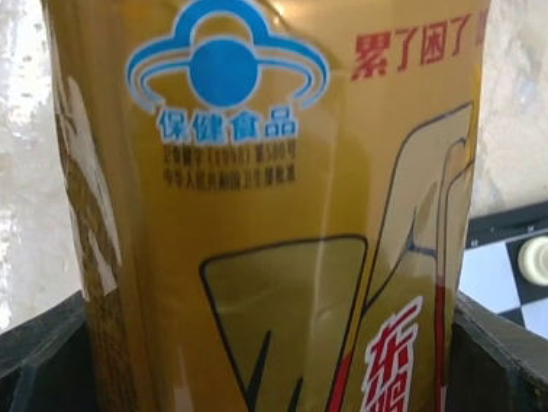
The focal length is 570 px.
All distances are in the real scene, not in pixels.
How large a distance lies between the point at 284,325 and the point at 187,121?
0.03 metres

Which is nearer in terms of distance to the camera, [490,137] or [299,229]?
[299,229]

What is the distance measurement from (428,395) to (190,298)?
5.4 centimetres

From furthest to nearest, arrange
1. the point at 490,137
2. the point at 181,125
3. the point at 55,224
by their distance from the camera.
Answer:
the point at 490,137
the point at 55,224
the point at 181,125

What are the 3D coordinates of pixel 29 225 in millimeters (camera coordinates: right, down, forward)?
(-115, 9, 268)

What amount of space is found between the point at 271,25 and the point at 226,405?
51mm

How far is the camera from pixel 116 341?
0.09m

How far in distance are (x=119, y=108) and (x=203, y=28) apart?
0.01 m

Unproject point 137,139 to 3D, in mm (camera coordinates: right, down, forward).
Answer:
(-16, -8, 68)

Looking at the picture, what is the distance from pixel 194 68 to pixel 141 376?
0.05 meters

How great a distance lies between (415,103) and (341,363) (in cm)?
3.8

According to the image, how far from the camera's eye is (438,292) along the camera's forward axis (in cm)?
9.6

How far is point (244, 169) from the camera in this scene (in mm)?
67

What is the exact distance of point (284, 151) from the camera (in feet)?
0.22

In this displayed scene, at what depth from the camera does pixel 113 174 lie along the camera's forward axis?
0.07 metres

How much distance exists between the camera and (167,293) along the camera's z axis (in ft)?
0.24

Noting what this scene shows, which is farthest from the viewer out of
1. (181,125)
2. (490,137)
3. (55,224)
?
(490,137)

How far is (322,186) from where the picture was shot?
0.233ft

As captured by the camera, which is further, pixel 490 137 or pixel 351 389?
pixel 490 137

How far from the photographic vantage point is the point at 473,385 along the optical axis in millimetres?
96

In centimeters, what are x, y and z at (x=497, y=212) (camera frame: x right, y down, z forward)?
(12.1, 0.4, 30.7)

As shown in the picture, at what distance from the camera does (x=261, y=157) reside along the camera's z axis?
2.65 inches

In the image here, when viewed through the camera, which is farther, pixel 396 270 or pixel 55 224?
pixel 55 224
